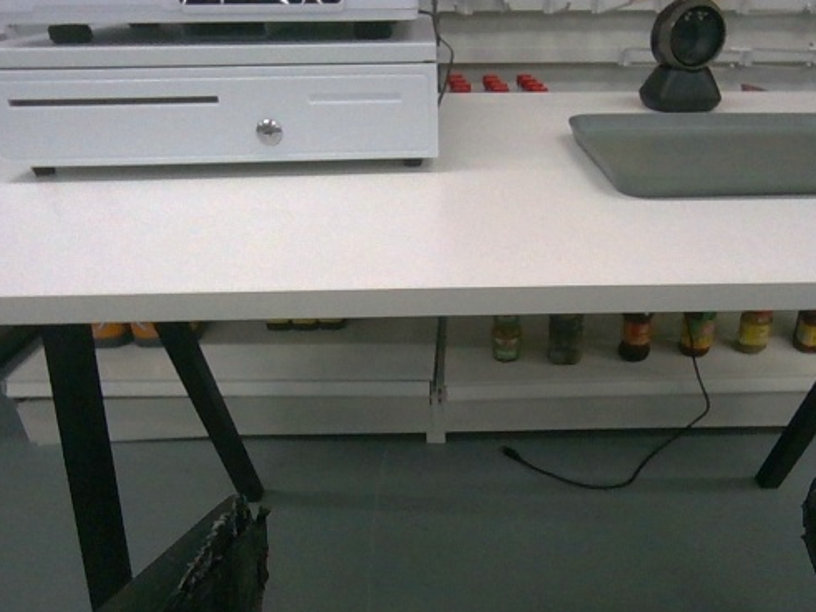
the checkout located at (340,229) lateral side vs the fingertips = left
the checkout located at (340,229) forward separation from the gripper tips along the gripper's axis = 16.3 inches
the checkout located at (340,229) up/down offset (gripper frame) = 4.2 inches down
